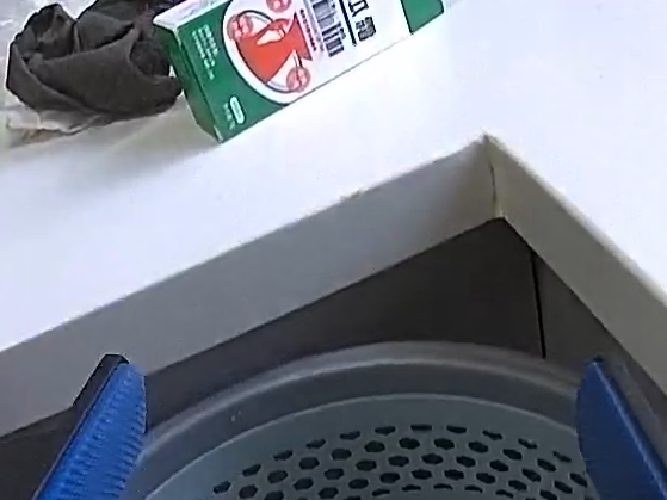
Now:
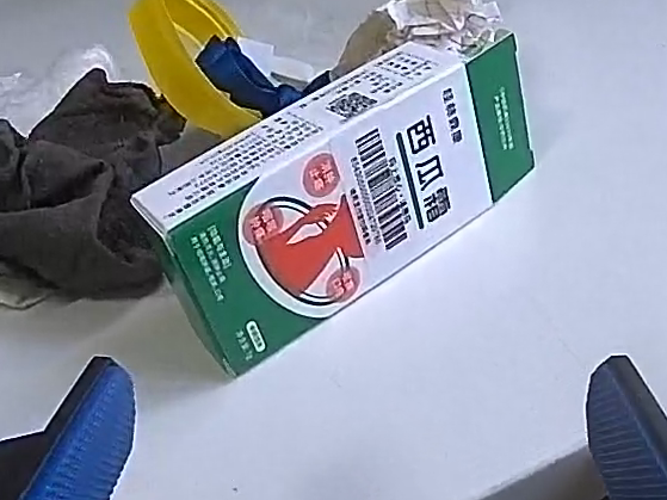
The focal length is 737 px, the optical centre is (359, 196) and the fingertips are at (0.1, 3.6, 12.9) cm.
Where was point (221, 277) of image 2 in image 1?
[212, 62]
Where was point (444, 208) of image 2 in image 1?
[371, 31]
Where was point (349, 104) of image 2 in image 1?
out of view
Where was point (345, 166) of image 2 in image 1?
out of view
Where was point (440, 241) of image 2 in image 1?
[371, 56]
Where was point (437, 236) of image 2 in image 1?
[368, 52]
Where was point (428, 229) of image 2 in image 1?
[360, 46]
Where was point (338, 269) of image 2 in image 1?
[294, 66]
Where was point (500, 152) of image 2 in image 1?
out of view
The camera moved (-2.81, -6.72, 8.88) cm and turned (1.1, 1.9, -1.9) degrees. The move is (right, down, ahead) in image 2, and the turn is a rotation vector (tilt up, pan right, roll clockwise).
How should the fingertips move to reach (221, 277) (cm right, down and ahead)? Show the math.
Match in image 1: (212, 62)
Lens distortion: small
Corrected for the turn = (212, 62) rotated by (-1.1, -1.9, 1.9) degrees = (191, 70)
Disparity in y = 70 - 277 = -207 px
Pixels from centre = 70 - 196 = -126 px
Depth = (focal length * move down - pixels from centre * move ahead) / disparity = (737 * (-6.72) - (-126) * 8.88) / (-207) = (-4952.64 - (-1118.88)) / (-207) = -3833.76 / (-207) = 18.5 cm
Right of the camera = (x - centre x) * depth / focal length = (221 - 359) * 18.5 / 737 = -3.5 cm
Down from the camera = (y - centre y) * depth / focal length = (277 - 196) * 18.5 / 737 = 2.0 cm
Offset = (right, down, depth) - fingertips = (-3.5, 2.0, 18.5) - (0.1, 3.6, 12.9) = (-3.6, -1.6, 5.6) cm
Between the fingers? no
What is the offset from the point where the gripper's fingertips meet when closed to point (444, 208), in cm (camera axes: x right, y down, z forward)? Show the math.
Match in image 1: (371, 31)
Lens distortion: small
Corrected for the turn = (371, 31) rotated by (-1.1, -1.9, 1.9) degrees = (352, 46)
Disparity in y = 46 - 208 = -162 px
Pixels from centre = 46 - 196 = -150 px
Depth = (focal length * move down - pixels from centre * move ahead) / disparity = (737 * (-6.72) - (-150) * 8.88) / (-162) = (-4952.64 - (-1332)) / (-162) = -3620.64 / (-162) = 22.3 cm
Right of the camera = (x - centre x) * depth / focal length = (444 - 359) * 22.3 / 737 = 2.6 cm
Down from the camera = (y - centre y) * depth / focal length = (208 - 196) * 22.3 / 737 = 0.4 cm
Offset = (right, down, depth) - fingertips = (2.6, 0.4, 22.3) - (0.1, 3.6, 12.9) = (2.5, -3.2, 9.4) cm
Between the fingers? no
